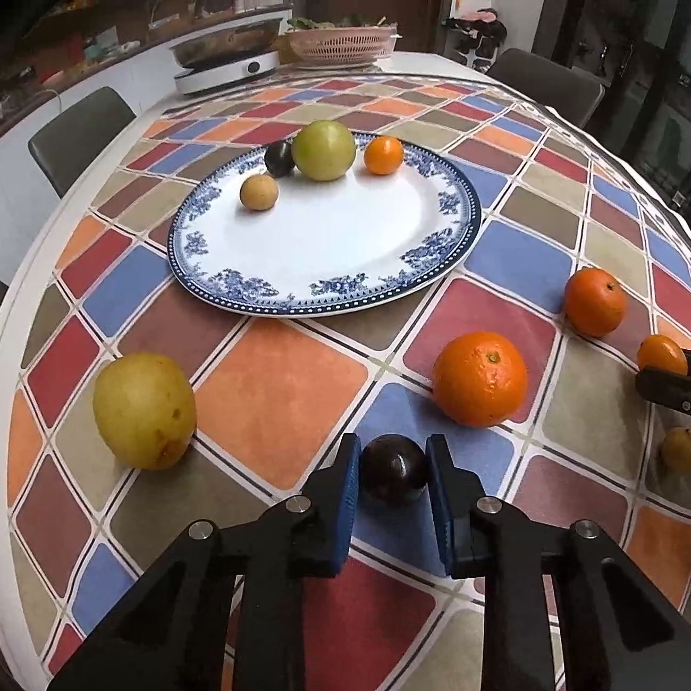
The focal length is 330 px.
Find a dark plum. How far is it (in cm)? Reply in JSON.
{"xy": [393, 470], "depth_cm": 10.4}
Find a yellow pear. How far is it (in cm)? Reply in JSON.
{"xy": [144, 411], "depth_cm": 9.1}
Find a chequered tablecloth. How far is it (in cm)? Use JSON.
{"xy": [279, 403], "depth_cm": 13.9}
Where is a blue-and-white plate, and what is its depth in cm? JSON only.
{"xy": [343, 255], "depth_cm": 18.0}
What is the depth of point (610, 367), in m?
0.162
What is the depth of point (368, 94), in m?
0.366
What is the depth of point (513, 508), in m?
0.076
